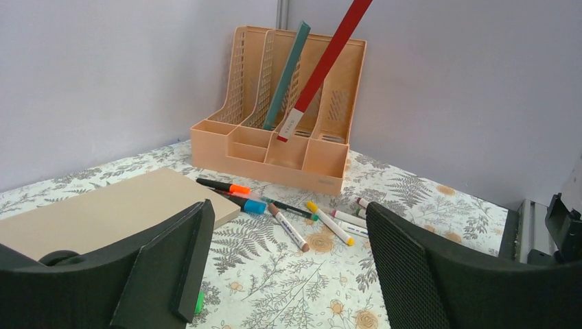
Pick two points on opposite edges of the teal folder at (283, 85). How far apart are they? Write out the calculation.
True span ≈ 22.8 cm
Endpoints: (267, 129), (306, 24)
Apparent span = √((306 - 267)² + (129 - 24)²) = 112 px
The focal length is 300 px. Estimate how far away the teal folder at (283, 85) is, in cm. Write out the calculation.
Distance from the camera = focal length × true span / apparent span = 300 × 22.8 / 112 = 61.1 cm
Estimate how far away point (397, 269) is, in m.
0.103
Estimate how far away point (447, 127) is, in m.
0.722
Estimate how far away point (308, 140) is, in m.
0.619
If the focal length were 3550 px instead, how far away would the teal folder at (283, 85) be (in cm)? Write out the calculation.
Distance from the camera = focal length × true span / apparent span = 3550 × 22.8 / 112 = 722.7 cm
